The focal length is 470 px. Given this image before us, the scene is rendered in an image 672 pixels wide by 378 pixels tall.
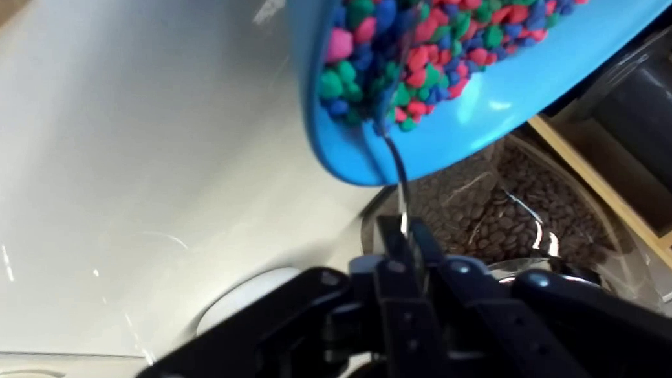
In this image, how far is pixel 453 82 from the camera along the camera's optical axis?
0.601ft

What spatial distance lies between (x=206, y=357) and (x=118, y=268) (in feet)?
0.584

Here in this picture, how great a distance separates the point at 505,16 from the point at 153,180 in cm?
15.3

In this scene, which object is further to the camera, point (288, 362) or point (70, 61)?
point (70, 61)

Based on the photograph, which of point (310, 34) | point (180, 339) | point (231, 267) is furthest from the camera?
point (180, 339)

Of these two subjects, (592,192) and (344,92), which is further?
(592,192)

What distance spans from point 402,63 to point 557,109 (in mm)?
315

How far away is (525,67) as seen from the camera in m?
0.199

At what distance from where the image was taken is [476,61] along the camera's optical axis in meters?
0.189

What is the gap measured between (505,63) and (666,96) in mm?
237

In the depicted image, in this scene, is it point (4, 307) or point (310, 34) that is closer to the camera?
point (310, 34)

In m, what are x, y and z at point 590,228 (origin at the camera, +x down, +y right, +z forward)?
(0.028, 0.175, 0.336)

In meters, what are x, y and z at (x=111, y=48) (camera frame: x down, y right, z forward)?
(-0.040, -0.065, 0.135)

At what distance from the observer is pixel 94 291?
248 mm

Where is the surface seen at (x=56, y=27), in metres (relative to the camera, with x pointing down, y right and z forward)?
(-0.042, -0.072, 0.120)

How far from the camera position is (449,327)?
0.397ft

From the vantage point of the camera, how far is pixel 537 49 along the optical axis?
0.199m

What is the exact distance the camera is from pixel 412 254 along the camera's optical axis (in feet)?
0.461

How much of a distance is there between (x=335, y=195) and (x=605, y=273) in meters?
0.190

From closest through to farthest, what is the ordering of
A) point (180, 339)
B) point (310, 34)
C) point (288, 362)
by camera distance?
point (310, 34)
point (288, 362)
point (180, 339)

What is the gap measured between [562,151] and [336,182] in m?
0.182

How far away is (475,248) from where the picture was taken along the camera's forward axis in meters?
0.322

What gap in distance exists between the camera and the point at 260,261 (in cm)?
36.8
